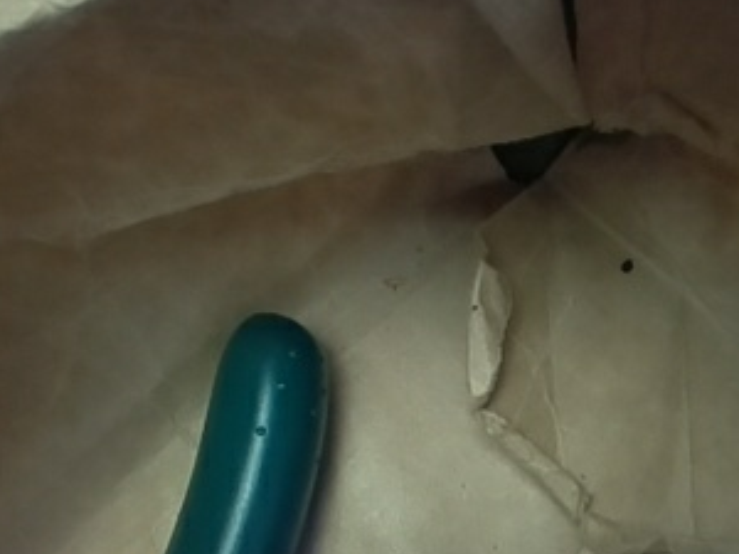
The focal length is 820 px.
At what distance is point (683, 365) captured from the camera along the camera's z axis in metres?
0.17

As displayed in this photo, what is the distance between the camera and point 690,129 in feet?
0.43

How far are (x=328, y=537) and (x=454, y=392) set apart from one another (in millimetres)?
39

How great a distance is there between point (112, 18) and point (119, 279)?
78 mm

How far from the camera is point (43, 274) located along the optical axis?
144mm

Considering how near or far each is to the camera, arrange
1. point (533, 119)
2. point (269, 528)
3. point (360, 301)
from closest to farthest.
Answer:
point (533, 119) → point (269, 528) → point (360, 301)

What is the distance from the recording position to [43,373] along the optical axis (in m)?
0.15

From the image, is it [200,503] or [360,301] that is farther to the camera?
[360,301]

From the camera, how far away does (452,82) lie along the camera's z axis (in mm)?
106

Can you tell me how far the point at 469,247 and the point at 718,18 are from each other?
8.8cm

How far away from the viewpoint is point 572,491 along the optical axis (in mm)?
152

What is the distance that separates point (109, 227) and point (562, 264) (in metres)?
0.09

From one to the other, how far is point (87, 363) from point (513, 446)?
85 mm

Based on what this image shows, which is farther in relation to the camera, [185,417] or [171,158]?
[185,417]

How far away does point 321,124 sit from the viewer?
123mm

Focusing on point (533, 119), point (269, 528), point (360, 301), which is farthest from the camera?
point (360, 301)

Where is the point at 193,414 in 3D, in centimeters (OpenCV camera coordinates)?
(-3.7, 2.8, 16.7)

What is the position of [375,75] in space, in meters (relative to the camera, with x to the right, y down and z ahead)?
(0.001, -0.025, 0.105)

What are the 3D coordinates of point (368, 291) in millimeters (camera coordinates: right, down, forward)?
(0, 3, 177)

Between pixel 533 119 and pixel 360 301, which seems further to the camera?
pixel 360 301

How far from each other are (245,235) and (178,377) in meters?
0.03

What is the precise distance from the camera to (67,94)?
104 mm

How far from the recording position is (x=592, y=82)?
0.370ft
